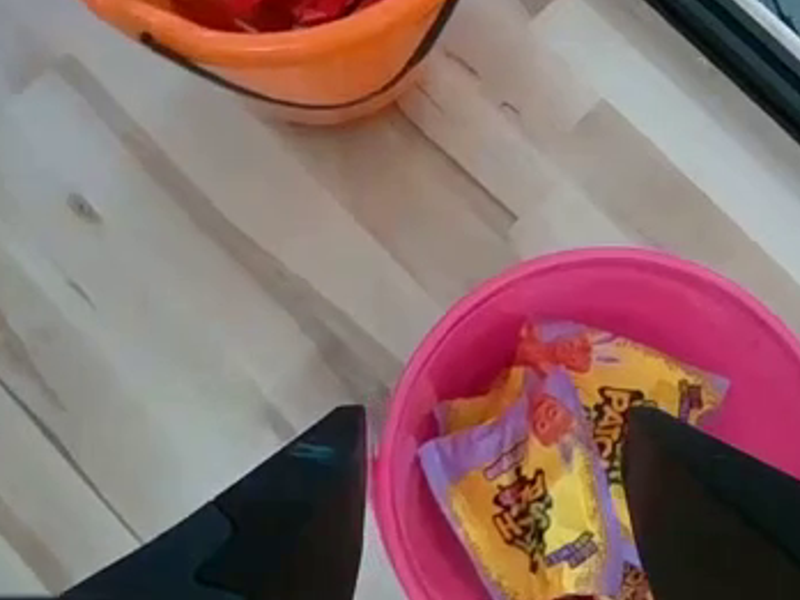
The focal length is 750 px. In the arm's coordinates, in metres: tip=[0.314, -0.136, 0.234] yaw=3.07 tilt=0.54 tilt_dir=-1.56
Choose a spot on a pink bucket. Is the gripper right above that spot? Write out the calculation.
Pink bucket: at (637, 293)
Going straight down, the gripper lands at: (493, 452)
Offset right in the image ~ 0.050 m
Offset up in the image ~ 0.055 m
Image right, in the arm's axes = (cos(yaw), sin(yaw)) = (cos(3.07), sin(3.07)) = (-0.997, 0.072)
Image up, in the arm's axes = (-sin(yaw), cos(yaw)) = (-0.072, -0.997)
Move = offset right * image right + offset up * image up = 0.050 * (-0.997, 0.072) + 0.055 * (-0.072, -0.997) = (-0.054, -0.051) m
Target = tip + move = (0.314, -0.136) + (-0.054, -0.051) = (0.260, -0.187) m
Length of the move = sqrt((-0.054)**2 + (-0.051)**2) = 0.074 m
Lined up (within 0.02 m)? 0.074 >= 0.02, so no
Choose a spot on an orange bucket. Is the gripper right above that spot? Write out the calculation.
Orange bucket: at (325, 72)
Going straight down, the gripper lands at: (493, 452)
Offset right in the image ~ -0.056 m
Offset up in the image ~ 0.122 m
Image right, in the arm's axes = (cos(yaw), sin(yaw)) = (cos(3.07), sin(3.07)) = (-0.997, 0.072)
Image up, in the arm's axes = (-sin(yaw), cos(yaw)) = (-0.072, -0.997)
Move = offset right * image right + offset up * image up = -0.056 * (-0.997, 0.072) + 0.122 * (-0.072, -0.997) = (0.047, -0.126) m
Target = tip + move = (0.314, -0.136) + (0.047, -0.126) = (0.361, -0.262) m
Length of the move = sqrt(0.047**2 + (-0.126)**2) = 0.134 m
Lined up (within 0.02 m)? 0.134 >= 0.02, so no
